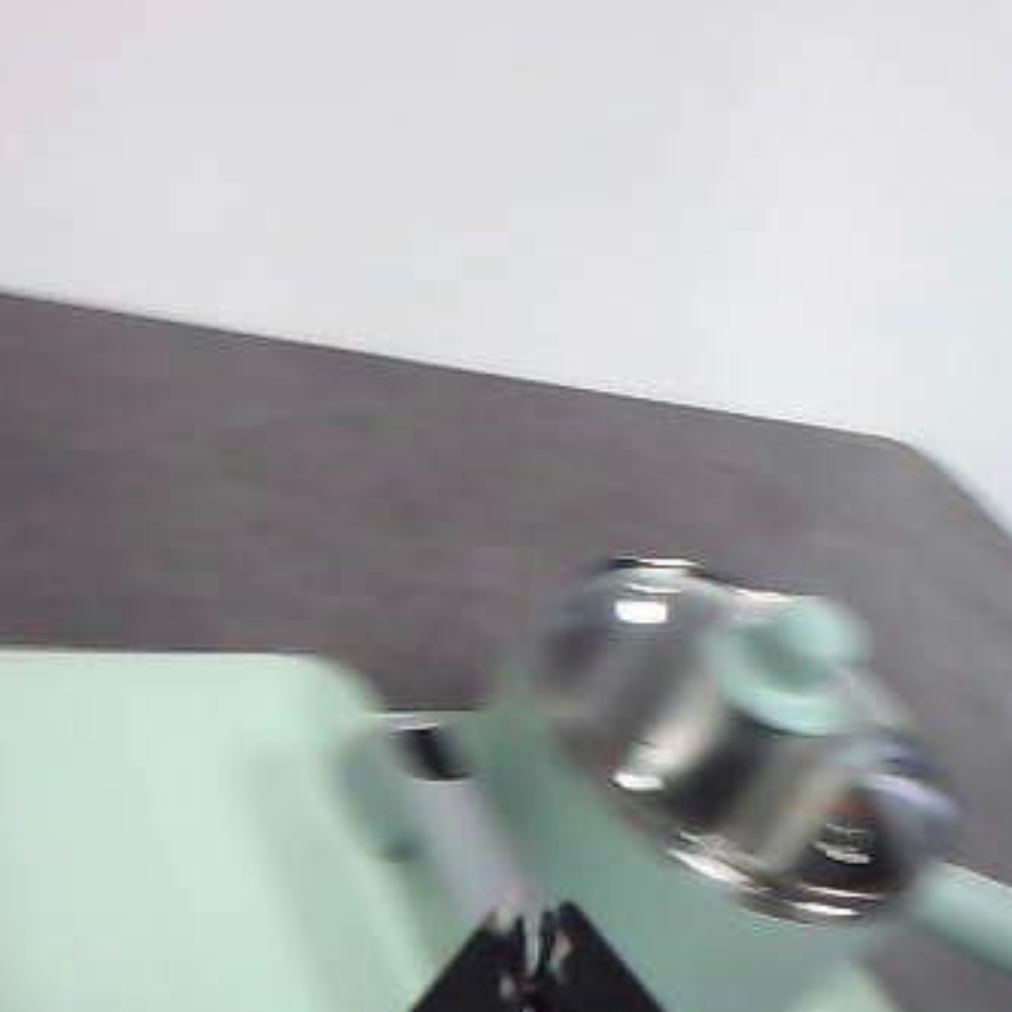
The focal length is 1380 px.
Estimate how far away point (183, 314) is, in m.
0.80
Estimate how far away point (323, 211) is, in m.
0.80
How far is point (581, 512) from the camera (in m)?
0.84
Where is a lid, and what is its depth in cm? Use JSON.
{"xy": [724, 709], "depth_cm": 43.5}
